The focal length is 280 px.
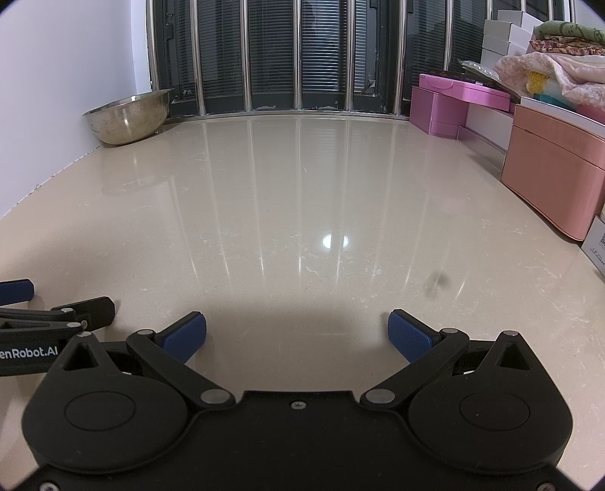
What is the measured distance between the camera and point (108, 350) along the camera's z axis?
0.07m

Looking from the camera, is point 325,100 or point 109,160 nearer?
point 109,160

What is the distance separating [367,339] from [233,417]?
0.10 meters

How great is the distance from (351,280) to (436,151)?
35.7cm

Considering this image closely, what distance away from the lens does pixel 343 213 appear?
237 mm

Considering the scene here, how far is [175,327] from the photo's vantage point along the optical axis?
3.80 inches

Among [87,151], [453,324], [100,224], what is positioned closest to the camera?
[453,324]

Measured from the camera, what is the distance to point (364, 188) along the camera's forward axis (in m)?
0.28

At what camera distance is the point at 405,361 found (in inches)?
4.89

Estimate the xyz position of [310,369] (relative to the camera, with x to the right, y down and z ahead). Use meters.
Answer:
(0.005, 0.057, 0.123)

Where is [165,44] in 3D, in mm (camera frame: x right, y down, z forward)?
(-347, -529, 521)

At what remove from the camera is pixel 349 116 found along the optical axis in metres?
0.60

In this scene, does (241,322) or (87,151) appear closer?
(241,322)

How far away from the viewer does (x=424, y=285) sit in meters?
0.17

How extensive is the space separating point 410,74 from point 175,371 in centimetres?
72.7

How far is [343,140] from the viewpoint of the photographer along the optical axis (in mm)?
424

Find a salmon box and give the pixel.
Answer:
(552,178)

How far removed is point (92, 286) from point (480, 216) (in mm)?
345
